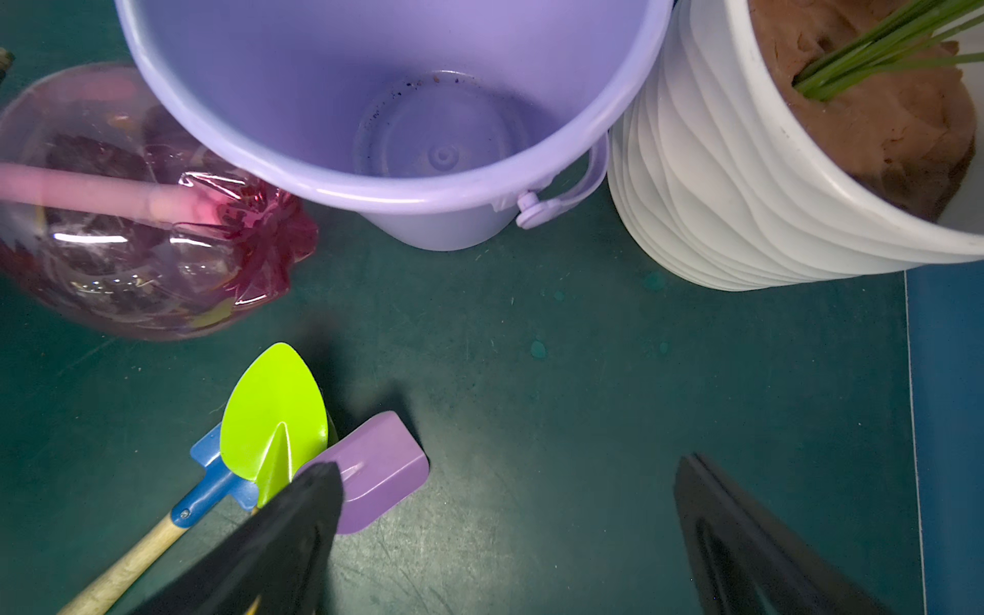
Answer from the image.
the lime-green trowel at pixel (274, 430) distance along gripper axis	12 cm.
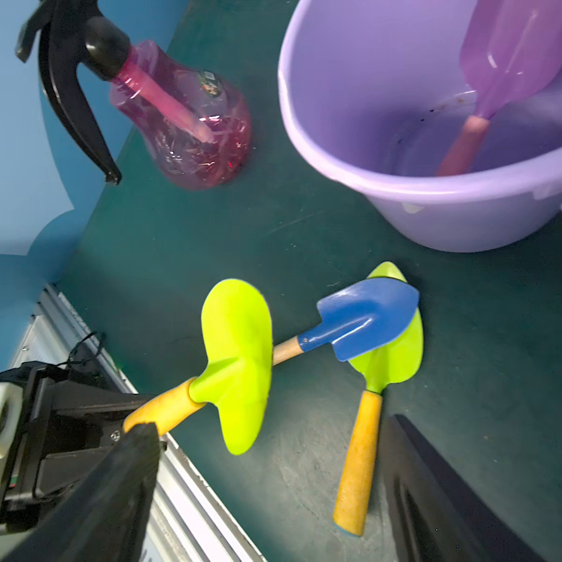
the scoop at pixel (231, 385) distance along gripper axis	10 cm.
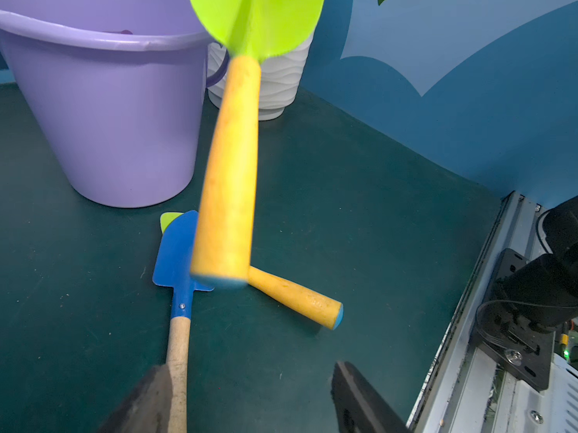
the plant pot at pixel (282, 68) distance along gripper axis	44 cm.
